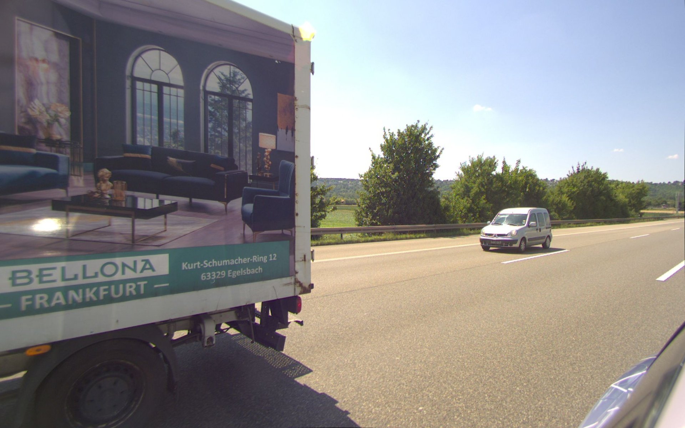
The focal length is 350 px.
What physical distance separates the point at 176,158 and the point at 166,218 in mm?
384

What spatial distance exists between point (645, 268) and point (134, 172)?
1245 cm

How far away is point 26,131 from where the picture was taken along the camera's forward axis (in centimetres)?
186

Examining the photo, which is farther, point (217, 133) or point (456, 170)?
point (456, 170)

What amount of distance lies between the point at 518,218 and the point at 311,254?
954cm

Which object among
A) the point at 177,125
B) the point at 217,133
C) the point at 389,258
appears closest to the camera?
the point at 177,125

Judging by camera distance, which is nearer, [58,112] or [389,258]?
[58,112]

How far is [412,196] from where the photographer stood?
82.4 ft

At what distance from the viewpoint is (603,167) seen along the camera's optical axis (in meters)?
58.8

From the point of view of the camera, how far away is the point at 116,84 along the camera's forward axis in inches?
83.6

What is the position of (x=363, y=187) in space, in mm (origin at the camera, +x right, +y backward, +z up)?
(1832, -25626, 1567)

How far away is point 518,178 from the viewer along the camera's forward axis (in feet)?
117

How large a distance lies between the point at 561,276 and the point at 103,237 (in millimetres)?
9138

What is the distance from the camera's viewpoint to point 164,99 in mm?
2328

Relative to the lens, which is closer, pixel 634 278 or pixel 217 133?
pixel 217 133

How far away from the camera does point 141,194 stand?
2.24 meters

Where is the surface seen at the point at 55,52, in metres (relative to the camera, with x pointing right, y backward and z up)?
(-1.56, -1.95, 0.83)

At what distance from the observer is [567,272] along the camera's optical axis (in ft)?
29.0

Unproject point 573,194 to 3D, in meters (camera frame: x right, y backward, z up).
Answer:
(32.72, -49.22, 1.99)

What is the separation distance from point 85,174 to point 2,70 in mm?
592

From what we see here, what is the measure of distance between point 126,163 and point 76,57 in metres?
0.62

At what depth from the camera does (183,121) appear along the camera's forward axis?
2.41 meters

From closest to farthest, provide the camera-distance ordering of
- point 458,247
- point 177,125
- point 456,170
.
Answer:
point 177,125, point 458,247, point 456,170
